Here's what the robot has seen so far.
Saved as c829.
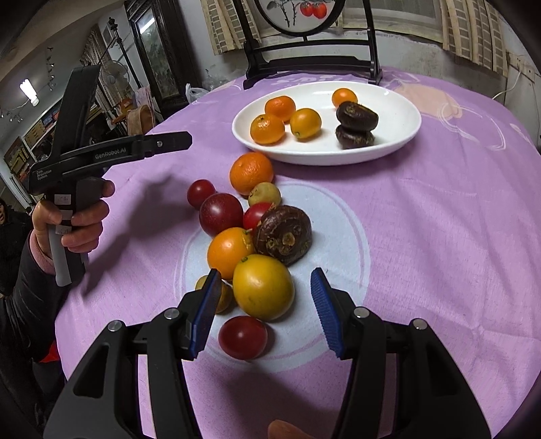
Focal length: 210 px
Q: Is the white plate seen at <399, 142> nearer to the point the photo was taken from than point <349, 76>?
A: Yep.
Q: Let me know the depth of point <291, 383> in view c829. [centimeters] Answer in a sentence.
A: In camera coordinates, point <291, 383> in view c829 has a depth of 9.6 centimeters.
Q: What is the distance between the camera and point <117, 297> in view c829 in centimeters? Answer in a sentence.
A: Point <117, 297> in view c829 sits 16.3 centimeters from the camera.
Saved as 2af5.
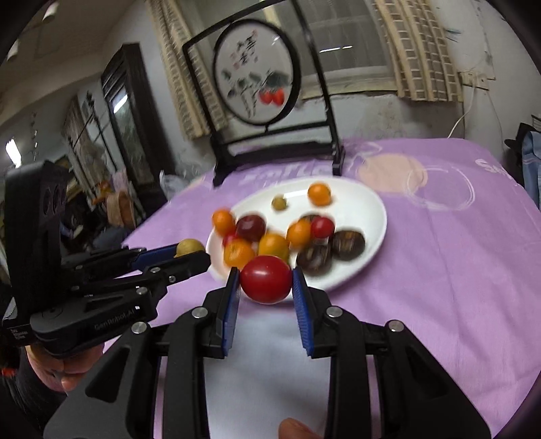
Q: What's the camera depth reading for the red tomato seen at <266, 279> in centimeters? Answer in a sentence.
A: The estimated depth of the red tomato seen at <266, 279> from the camera is 10.9 centimeters.
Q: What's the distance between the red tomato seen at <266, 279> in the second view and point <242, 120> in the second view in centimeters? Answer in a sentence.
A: In the real scene, the red tomato seen at <266, 279> in the second view and point <242, 120> in the second view are separated by 53.3 centimeters, point to point.
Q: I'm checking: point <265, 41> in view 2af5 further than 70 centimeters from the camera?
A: Nope.
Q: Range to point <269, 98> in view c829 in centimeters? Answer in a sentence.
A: Measured from the camera, point <269, 98> in view c829 is 31.5 centimeters away.
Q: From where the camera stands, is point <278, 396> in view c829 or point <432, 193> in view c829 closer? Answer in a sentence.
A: In the comparison between point <278, 396> in view c829 and point <432, 193> in view c829, the closer to the camera is point <278, 396> in view c829.
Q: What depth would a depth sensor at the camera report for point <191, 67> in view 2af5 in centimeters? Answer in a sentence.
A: The camera sees point <191, 67> in view 2af5 at a depth of 44.5 centimeters.
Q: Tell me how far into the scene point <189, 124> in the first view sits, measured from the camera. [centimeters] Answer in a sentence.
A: The camera sees point <189, 124> in the first view at a depth of 38.5 centimeters.
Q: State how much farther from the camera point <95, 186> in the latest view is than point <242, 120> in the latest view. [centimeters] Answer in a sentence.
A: The depth offset of point <95, 186> in the latest view relative to point <242, 120> in the latest view is 188.0 centimeters.
